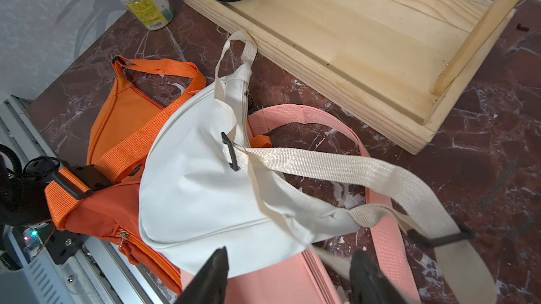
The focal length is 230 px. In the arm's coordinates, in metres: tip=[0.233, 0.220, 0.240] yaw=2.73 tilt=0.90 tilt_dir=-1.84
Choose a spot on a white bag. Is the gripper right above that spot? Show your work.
White bag: at (196, 191)
Where the gripper would land: (319, 245)
Gap right in the picture: about -0.117 m
Gap up in the picture: about 0.048 m
Picture right, in the arm's axes = (cos(yaw), sin(yaw)) = (cos(2.73), sin(2.73)) = (-0.916, 0.400)
Picture up, in the arm's axes = (-sin(yaw), cos(yaw)) = (-0.400, -0.916)
Move = gap right * picture right + gap up * picture up = -0.117 * (-0.916, 0.400) + 0.048 * (-0.400, -0.916) = (0.088, -0.091) m
Goal = tip + move = (0.233, 0.220) + (0.088, -0.091) = (0.321, 0.129) m
Distance to move = sqrt(0.088^2 + (-0.091)^2) = 0.127 m
Lined up (within 0.02 m)? 0.127 >= 0.02, so no
